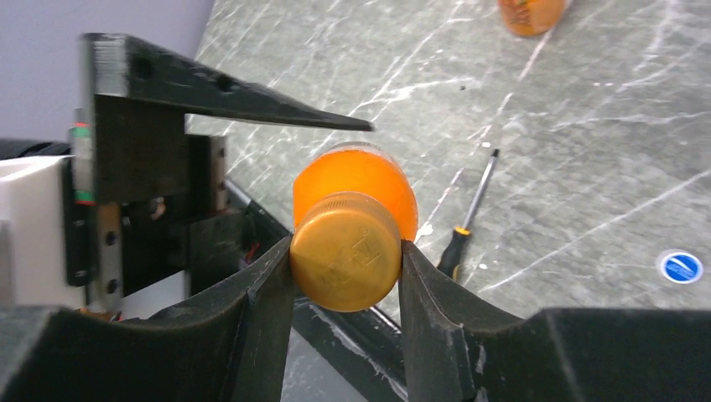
lens-to-point (329,30) distance: 0.51 m
lens-to-point (515,94) distance: 0.40 m
lens-to-point (6,182) distance: 0.12 m
lens-to-point (75,268) distance: 0.14 m
lens-to-point (204,126) distance: 0.64 m
